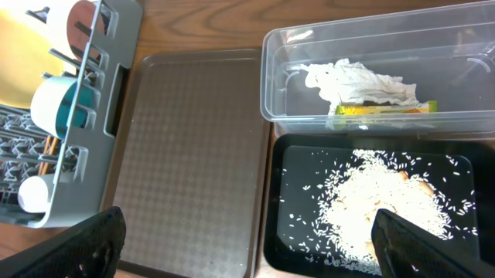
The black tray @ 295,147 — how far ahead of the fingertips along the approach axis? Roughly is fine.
About 0.28 metres
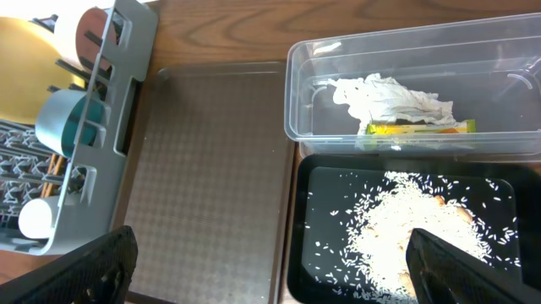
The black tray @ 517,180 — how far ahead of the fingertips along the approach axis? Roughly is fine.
About 0.21 metres
